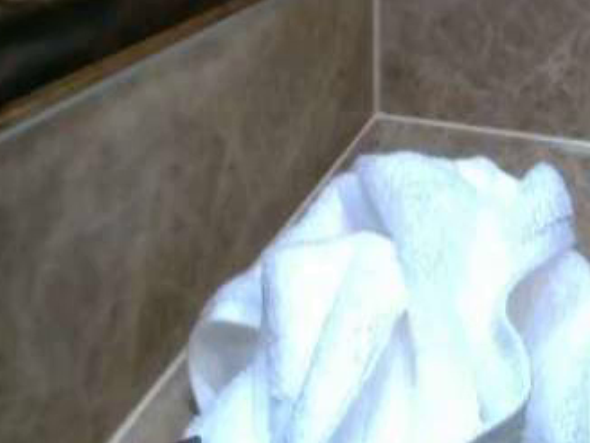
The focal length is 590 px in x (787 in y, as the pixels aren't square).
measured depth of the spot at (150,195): 0.28 m
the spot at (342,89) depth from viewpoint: 0.49 m
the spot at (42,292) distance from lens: 0.23 m
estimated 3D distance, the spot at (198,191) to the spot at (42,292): 0.11 m
